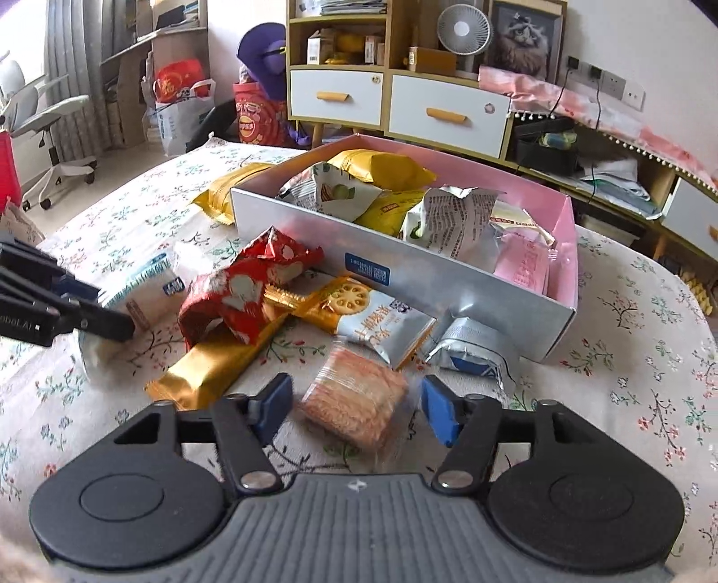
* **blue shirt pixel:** Not found
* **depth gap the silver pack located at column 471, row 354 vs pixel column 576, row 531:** 0.128m
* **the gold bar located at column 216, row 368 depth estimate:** 0.160m
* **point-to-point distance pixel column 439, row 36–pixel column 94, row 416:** 1.181m
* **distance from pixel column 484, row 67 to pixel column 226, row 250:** 0.962m
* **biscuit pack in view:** Y
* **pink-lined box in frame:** Y
